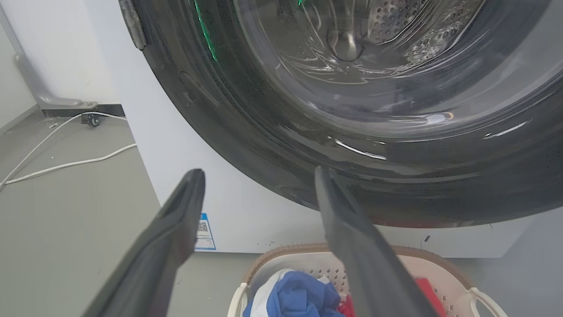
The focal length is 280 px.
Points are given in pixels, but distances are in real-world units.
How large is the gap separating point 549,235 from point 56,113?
151.0 cm

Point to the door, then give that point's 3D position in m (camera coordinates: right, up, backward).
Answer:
(264, 124), at (-0.021, 0.038, -0.321)

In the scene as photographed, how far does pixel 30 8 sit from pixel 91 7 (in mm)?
842

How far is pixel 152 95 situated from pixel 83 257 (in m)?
0.45

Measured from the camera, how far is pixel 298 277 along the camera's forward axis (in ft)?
1.12

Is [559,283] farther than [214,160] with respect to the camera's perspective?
Yes

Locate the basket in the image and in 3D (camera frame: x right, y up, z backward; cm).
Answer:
(459, 303), at (23.0, -18.8, -35.8)

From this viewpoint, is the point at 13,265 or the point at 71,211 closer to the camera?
the point at 13,265

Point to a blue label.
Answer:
[204,233]

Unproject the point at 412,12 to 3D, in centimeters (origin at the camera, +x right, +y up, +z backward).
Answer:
(14.2, 15.8, -30.1)

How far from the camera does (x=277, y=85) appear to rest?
324 mm

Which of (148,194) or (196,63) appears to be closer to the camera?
(196,63)

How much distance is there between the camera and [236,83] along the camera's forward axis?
0.30 m

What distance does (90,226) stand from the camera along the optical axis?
62.7cm

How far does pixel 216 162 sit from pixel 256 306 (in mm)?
189

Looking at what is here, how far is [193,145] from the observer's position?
1.219 feet

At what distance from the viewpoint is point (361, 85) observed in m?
0.34

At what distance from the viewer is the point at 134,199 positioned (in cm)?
69.4

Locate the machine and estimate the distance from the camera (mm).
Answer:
[173,138], 366 mm

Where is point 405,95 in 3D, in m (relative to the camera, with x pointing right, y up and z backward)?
(0.149, 0.075, -0.338)

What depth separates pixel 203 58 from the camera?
273 mm
